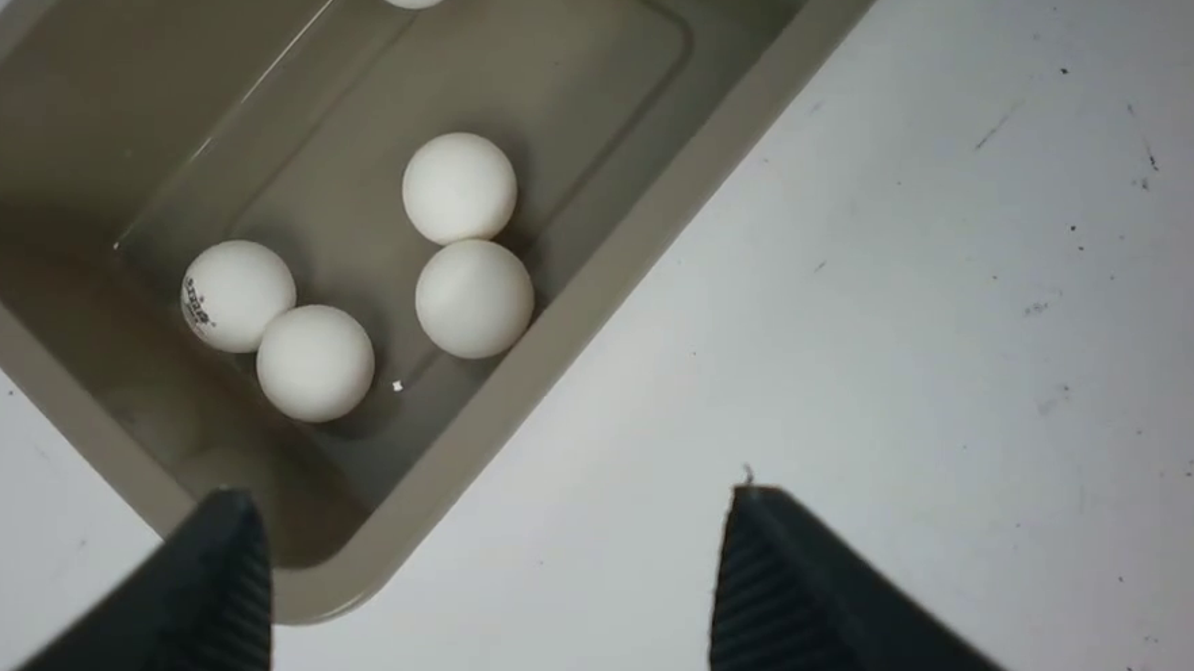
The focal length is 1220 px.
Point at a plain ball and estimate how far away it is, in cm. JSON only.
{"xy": [460, 183], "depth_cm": 42.1}
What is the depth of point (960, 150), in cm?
42.8
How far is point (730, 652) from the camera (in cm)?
11.1
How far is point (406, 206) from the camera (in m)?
0.435
